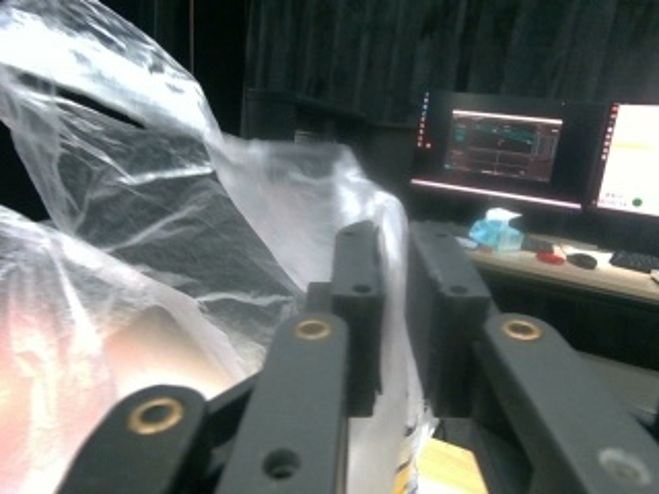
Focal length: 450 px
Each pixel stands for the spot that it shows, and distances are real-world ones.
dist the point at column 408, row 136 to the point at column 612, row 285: 107.3 cm
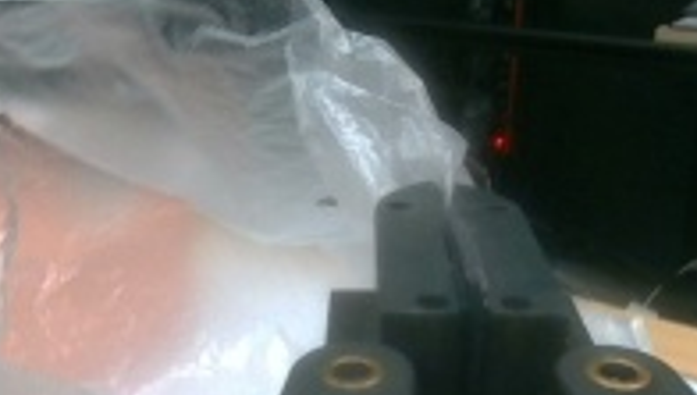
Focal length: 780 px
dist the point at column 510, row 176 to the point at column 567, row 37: 103.1 cm
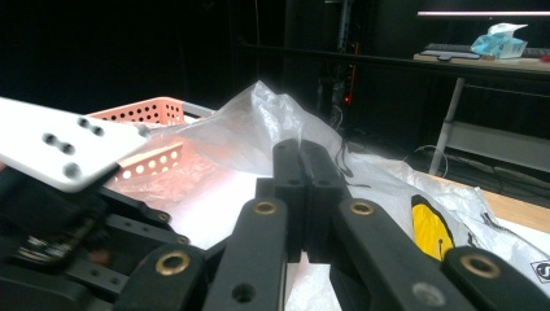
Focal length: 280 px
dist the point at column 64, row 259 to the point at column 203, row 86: 132.7 cm
